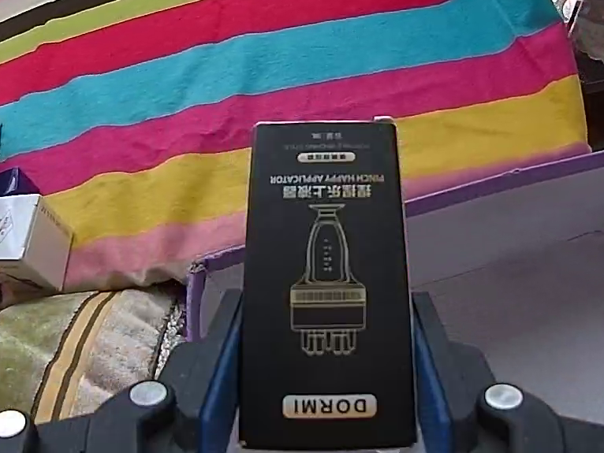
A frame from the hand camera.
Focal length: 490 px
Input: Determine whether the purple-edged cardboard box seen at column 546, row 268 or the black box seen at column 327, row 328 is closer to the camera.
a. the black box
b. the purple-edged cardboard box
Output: a.
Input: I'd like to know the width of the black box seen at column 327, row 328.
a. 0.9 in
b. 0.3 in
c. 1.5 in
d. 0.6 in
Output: c.
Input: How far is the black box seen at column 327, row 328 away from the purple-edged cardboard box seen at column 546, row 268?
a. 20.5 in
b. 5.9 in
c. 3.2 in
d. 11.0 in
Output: d.
